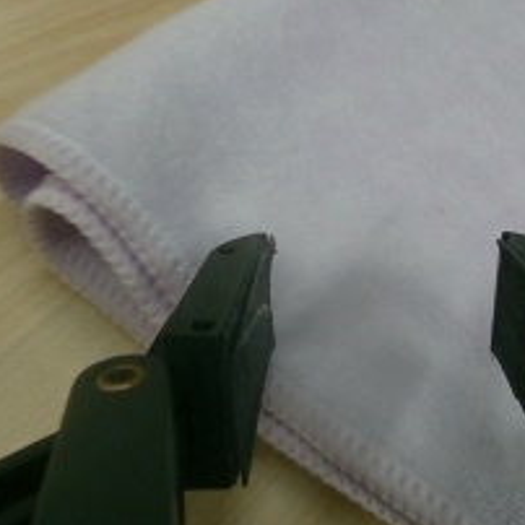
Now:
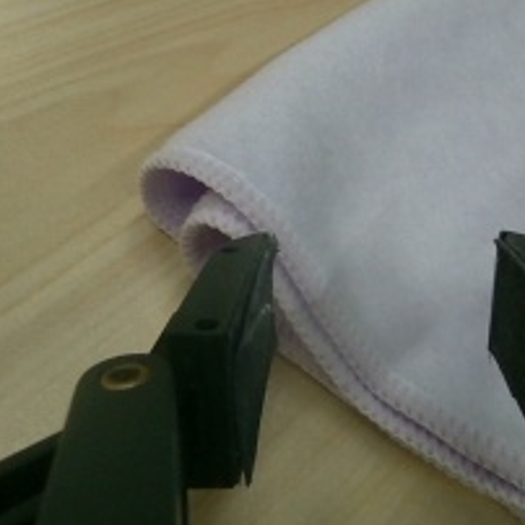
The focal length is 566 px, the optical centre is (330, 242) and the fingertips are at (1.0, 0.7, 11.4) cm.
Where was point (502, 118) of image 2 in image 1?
[424, 86]
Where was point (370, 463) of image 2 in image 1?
[299, 507]
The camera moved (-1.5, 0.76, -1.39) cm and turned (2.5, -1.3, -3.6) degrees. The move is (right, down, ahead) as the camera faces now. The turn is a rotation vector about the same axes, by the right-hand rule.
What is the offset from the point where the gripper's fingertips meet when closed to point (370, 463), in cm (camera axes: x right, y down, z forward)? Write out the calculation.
Match in image 1: (299, 507)
Lens distortion: small
Without the rotation = (299, 507) rotated by (-2.5, 1.3, 3.6) degrees = (294, 535)
Shift in x = 294 - 370 = -76 px
Pixels from centre = 294 - 330 = -36 px
Depth = (focal length · move right - pixels from centre · move ahead) / shift = (566 · (-1.5) - (-36) · (-1.39)) / (-76) = (-849 - 50.04) / (-76) = -899.04 / (-76) = 11.8 cm
Right of the camera = (x - centre x) · depth / focal length = (370 - 330) · 11.8 / 566 = 0.8 cm
Down from the camera = (y - centre y) · depth / focal length = (463 - 242) · 11.8 / 566 = 4.6 cm
Offset = (right, down, depth) - fingertips = (0.8, 4.6, 11.8) - (1.0, 0.7, 11.4) = (-0.2, 3.9, 0.4) cm
Between the fingers? no
